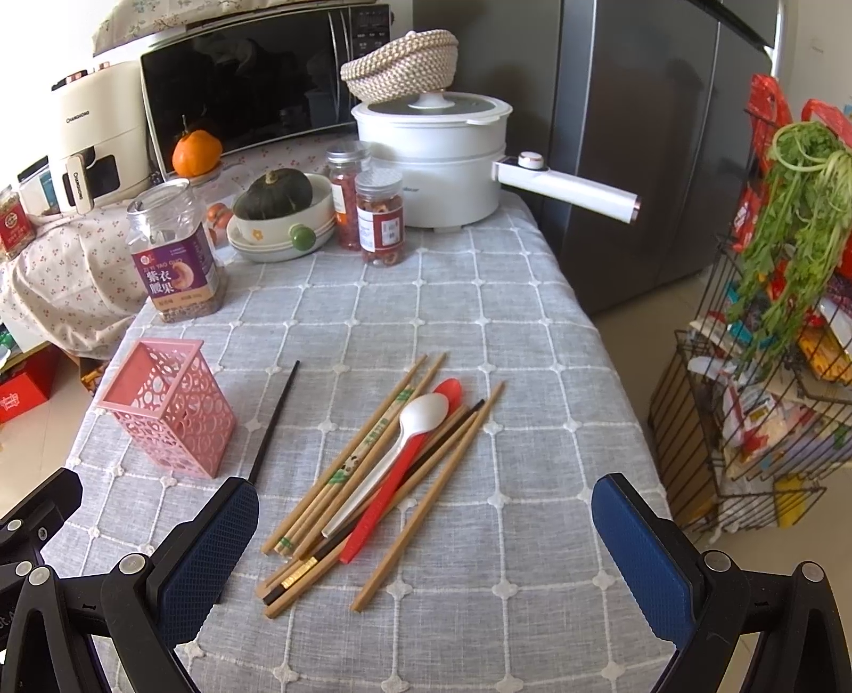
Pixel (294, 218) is 7.5 cm above the tabletop.
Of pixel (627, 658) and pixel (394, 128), pixel (394, 128) is higher.
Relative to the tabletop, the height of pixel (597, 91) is 23.7 cm.
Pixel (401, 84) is 23.0 cm above the tabletop.
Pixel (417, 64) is 26.0 cm above the tabletop.
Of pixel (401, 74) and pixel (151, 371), pixel (151, 371) is lower.
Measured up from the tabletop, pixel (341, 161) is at 14.1 cm.
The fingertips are 16.5 cm off the tabletop.
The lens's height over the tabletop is 28.2 cm.
